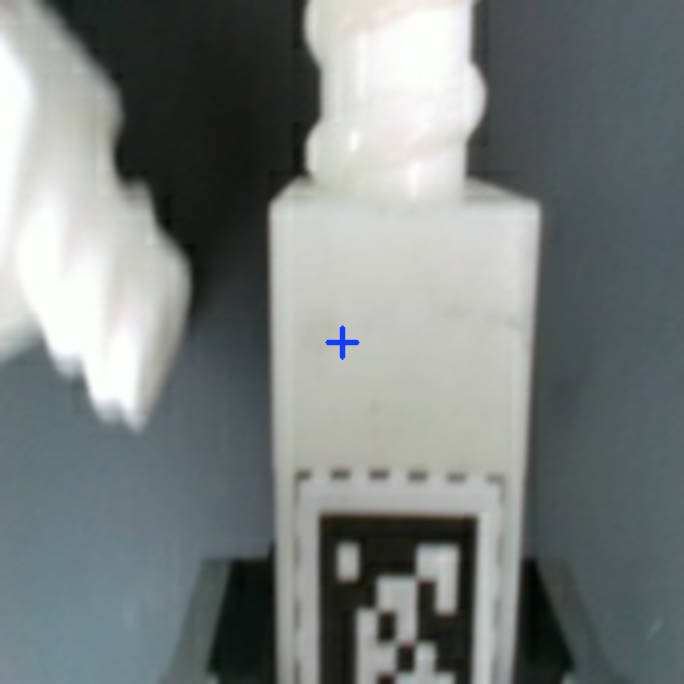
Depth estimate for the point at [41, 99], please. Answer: That's 8.1 centimetres.
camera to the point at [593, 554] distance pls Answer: It's about 11.6 centimetres away.
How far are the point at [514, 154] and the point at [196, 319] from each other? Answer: Around 7.5 centimetres, point to point.
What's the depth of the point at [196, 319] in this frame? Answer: 11.3 centimetres or so.
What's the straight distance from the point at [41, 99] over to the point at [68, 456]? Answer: Approximately 5.6 centimetres.
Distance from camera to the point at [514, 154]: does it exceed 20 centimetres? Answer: no
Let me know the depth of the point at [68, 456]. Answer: About 11.8 centimetres from the camera.
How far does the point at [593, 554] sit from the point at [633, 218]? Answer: 4.5 centimetres
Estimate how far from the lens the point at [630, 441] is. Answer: Estimated at 11.3 centimetres.
